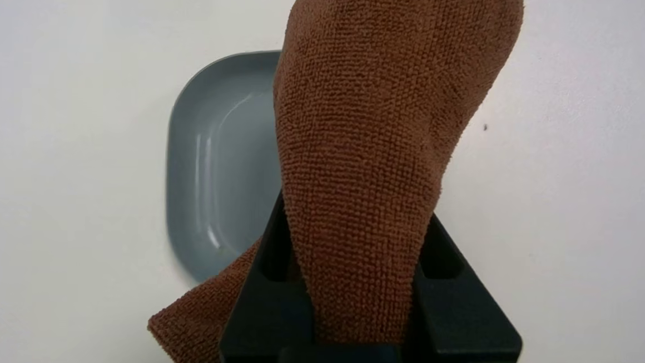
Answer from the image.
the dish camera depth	220 millimetres.
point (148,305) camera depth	215 millimetres.
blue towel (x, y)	No blue towel in this image.
